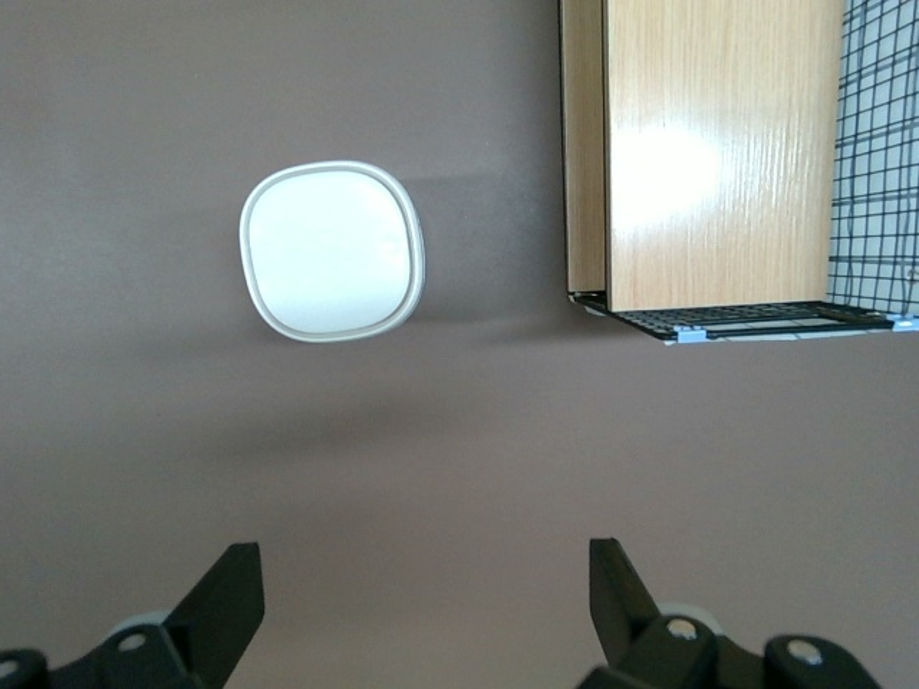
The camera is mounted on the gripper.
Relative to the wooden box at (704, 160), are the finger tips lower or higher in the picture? lower
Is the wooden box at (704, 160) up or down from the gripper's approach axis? up
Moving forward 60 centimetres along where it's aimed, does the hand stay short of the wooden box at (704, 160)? no
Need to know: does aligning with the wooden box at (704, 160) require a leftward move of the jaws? no
